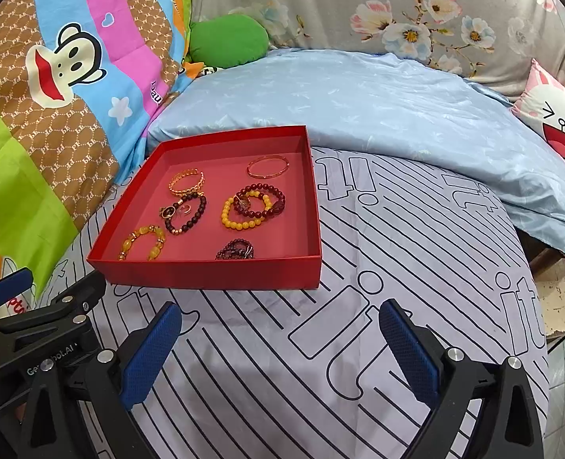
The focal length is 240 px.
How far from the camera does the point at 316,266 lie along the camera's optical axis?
187 millimetres

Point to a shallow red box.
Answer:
[207, 274]

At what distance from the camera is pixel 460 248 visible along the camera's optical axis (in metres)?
0.231

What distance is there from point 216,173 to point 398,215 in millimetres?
262

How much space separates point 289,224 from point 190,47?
34.98 inches

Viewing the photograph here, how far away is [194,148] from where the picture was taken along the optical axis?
365mm

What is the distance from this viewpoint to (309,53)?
2.733 feet

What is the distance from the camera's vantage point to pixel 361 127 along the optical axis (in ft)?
1.207

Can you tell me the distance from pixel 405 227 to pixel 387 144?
6.38 inches

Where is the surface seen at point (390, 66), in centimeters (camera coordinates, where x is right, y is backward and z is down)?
(41.7, -72.6, -63.4)

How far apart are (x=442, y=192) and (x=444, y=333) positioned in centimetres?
21.2

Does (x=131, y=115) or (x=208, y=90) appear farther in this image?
(x=208, y=90)

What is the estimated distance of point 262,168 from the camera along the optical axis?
1.155 ft

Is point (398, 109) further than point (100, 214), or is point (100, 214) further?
point (398, 109)

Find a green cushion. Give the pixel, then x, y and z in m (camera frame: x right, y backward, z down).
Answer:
[227, 40], at (-0.212, -0.732, -0.748)

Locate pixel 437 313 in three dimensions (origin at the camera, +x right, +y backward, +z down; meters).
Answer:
(0.145, -0.186, 0.077)

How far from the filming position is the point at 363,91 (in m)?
0.495

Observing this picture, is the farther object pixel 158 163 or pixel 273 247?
pixel 158 163

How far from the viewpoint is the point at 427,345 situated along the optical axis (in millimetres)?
67
